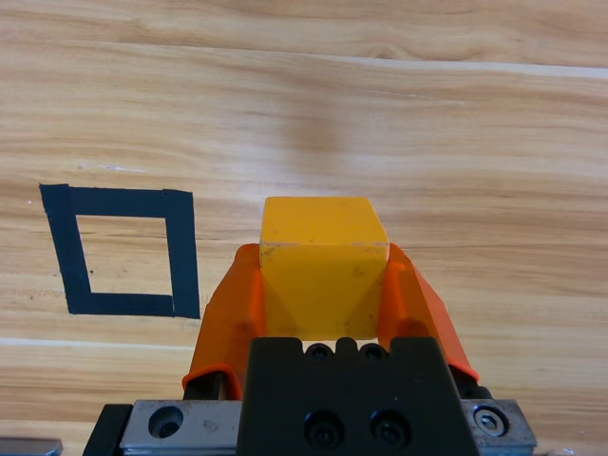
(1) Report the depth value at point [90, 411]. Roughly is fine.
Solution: About 328mm
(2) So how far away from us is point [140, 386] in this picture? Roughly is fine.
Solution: About 315mm
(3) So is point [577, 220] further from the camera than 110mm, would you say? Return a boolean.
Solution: True
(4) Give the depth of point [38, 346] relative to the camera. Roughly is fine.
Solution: About 299mm
